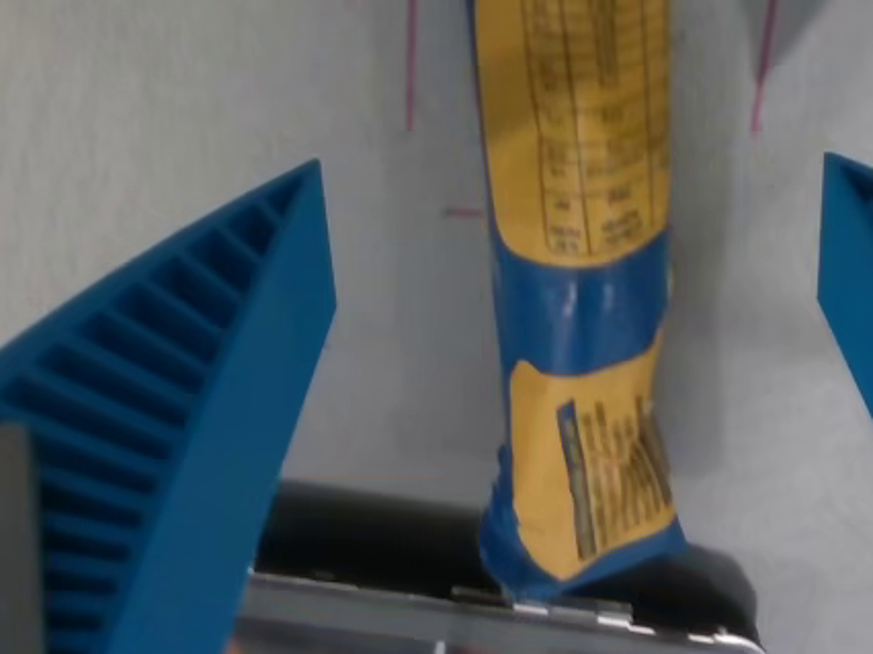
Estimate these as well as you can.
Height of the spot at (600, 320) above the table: 3.4 centimeters.
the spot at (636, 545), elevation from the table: 2.4 centimeters.
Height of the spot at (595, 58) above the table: 3.6 centimeters.
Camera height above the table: 21.6 centimeters.
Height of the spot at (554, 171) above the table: 3.5 centimeters.
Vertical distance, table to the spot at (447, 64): 0.0 centimeters.
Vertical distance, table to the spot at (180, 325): 11.4 centimeters.
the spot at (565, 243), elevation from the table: 3.5 centimeters.
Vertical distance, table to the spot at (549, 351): 3.3 centimeters.
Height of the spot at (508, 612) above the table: 1.6 centimeters.
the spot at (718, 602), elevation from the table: 0.0 centimeters.
